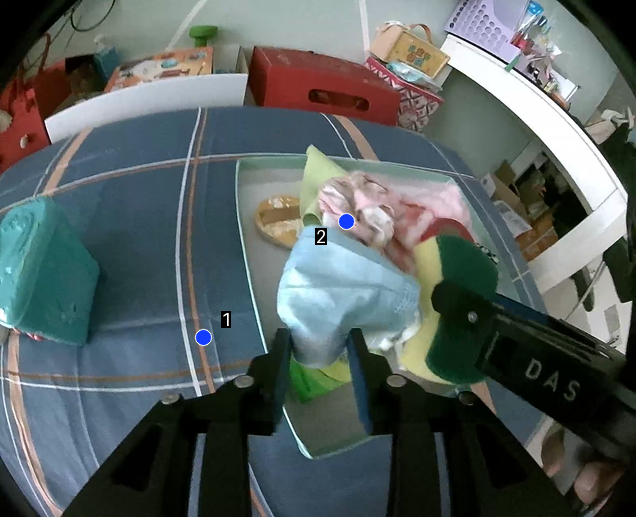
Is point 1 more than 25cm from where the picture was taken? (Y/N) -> N.
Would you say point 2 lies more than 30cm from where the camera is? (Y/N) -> N.
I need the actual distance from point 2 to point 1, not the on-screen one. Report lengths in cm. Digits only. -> 11.9
